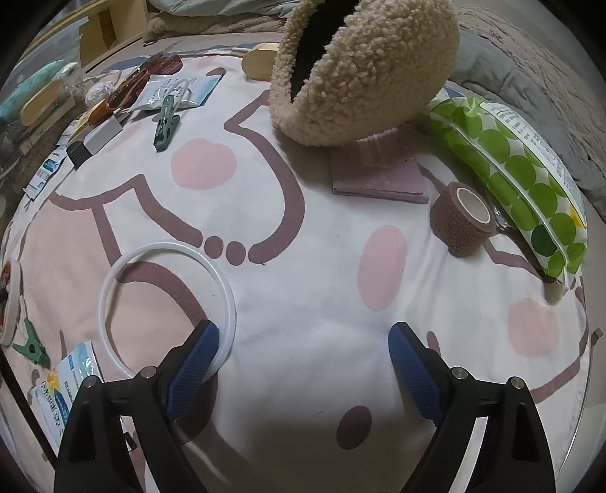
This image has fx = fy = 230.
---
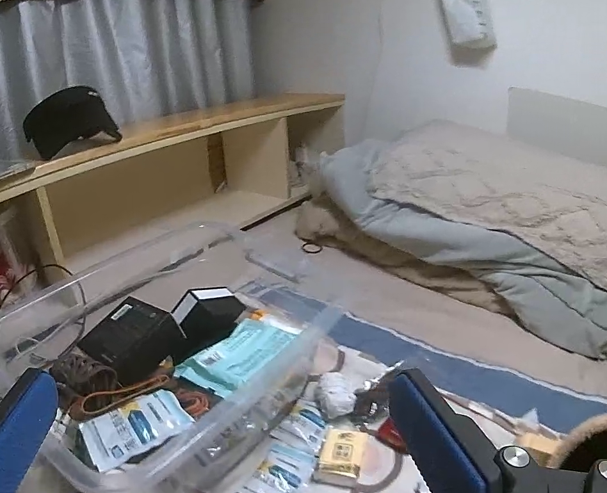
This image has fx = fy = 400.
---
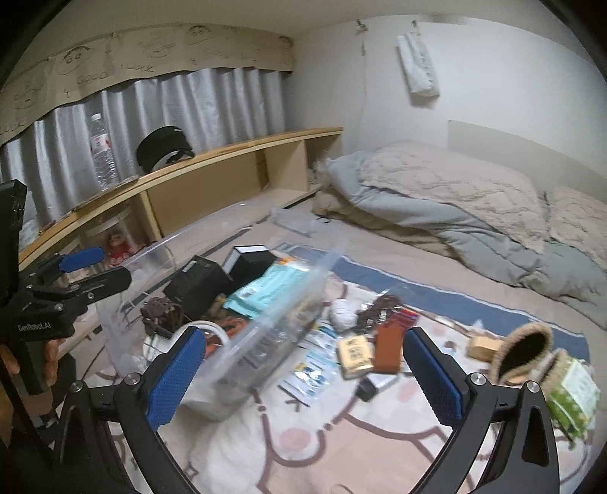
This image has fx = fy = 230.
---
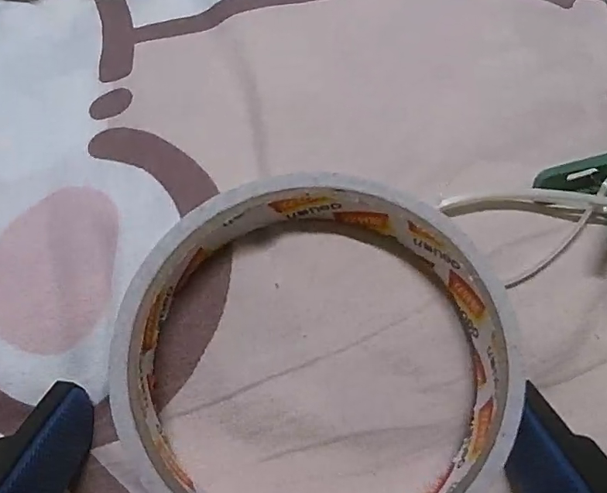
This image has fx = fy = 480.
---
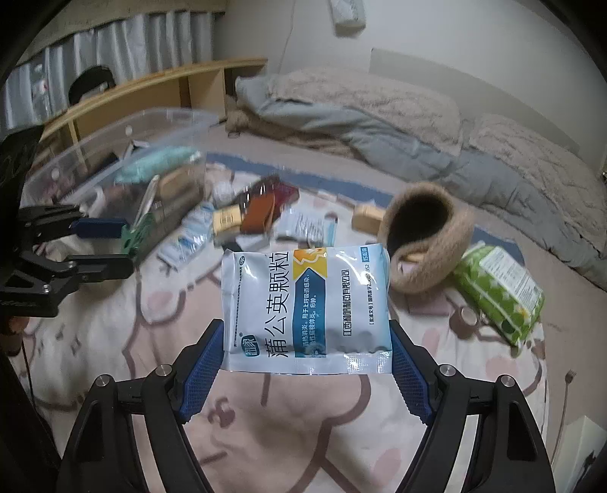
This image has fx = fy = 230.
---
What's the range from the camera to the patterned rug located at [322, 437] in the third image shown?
~278mm
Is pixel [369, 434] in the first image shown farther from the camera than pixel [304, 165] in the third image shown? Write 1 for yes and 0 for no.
0
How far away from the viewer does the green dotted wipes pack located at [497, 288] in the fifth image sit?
~259mm
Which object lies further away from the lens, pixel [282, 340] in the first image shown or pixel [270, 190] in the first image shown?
pixel [270, 190] in the first image shown
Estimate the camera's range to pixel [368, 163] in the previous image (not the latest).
~130mm
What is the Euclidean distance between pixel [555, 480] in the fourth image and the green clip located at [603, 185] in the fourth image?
~94mm
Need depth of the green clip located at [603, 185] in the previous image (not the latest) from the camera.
~126mm
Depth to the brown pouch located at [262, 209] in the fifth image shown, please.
~398mm
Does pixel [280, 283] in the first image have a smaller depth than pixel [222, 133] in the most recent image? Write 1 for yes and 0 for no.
1
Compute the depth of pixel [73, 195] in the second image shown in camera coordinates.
~876mm
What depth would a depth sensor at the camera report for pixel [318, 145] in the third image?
~1314mm
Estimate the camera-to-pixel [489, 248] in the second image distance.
~745mm
